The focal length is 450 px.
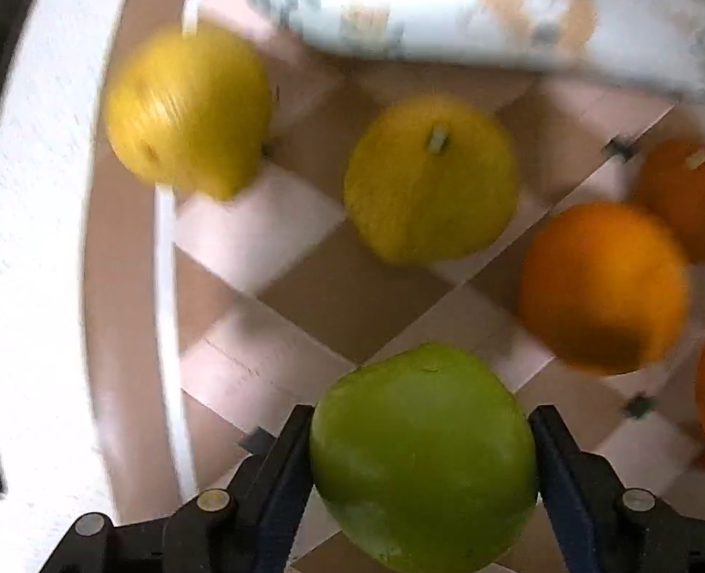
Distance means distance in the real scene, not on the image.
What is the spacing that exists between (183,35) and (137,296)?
0.346 ft

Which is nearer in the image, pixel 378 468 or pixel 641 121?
pixel 378 468

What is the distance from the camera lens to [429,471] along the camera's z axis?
0.079m

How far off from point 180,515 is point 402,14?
19.8cm

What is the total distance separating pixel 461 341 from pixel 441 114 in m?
0.088

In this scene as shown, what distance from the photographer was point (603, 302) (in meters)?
0.122

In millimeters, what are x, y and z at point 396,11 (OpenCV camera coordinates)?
(15, -123, 171)

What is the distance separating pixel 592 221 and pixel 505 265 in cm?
4.5

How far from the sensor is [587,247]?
0.127 metres

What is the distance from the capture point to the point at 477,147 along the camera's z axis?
0.120 m

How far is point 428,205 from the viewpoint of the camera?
0.396 feet

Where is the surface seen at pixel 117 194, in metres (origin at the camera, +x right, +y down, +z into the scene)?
(-0.108, -0.041, 0.179)

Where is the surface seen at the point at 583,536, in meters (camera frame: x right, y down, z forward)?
(0.040, 0.046, 0.063)

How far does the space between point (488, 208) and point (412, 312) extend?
0.188 feet

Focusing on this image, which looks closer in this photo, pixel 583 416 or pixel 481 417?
pixel 481 417

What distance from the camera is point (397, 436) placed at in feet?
0.274

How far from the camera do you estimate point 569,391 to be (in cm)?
16.4

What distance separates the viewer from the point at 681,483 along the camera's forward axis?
0.517 ft

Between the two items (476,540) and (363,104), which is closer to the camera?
(476,540)

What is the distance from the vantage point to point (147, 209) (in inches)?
6.98

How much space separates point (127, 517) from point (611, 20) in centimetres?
33.9
